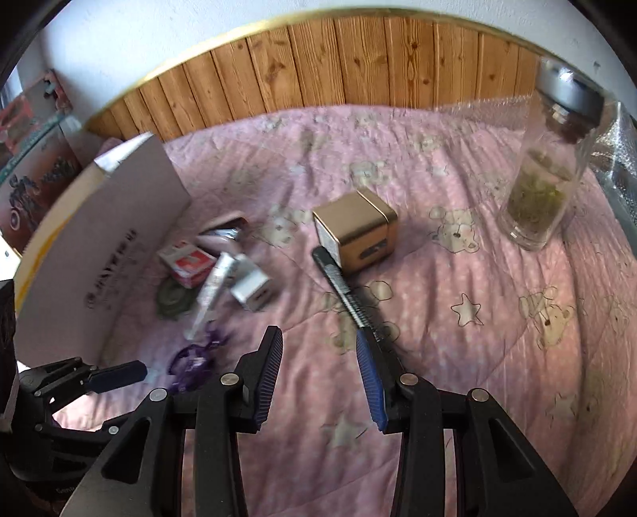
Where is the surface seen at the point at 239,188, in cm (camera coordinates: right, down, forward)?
(-10.5, -10.8, 30.2)

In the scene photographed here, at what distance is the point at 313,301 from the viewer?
0.625 feet

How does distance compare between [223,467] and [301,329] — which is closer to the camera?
[223,467]

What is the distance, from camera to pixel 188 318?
0.652 ft

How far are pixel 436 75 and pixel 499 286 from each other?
1.386 ft

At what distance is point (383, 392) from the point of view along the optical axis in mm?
72

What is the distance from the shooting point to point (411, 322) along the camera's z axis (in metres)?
0.17

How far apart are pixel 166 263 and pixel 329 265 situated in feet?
0.53

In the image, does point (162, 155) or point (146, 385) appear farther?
point (162, 155)

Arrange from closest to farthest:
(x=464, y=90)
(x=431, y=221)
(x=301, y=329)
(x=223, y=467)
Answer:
(x=223, y=467)
(x=301, y=329)
(x=431, y=221)
(x=464, y=90)

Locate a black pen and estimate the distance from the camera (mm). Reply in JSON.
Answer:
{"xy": [339, 282], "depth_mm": 186}

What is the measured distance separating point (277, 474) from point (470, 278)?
0.21 meters

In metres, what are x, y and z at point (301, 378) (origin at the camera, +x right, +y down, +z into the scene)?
(-0.012, 0.075, 0.157)

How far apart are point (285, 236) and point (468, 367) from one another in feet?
0.64

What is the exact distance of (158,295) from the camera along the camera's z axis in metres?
0.21

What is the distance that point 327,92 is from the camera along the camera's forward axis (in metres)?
0.41

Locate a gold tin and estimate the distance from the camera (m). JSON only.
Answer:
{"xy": [354, 235], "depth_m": 0.170}

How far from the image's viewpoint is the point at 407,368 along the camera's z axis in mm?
149

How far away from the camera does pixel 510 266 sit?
6.88 inches
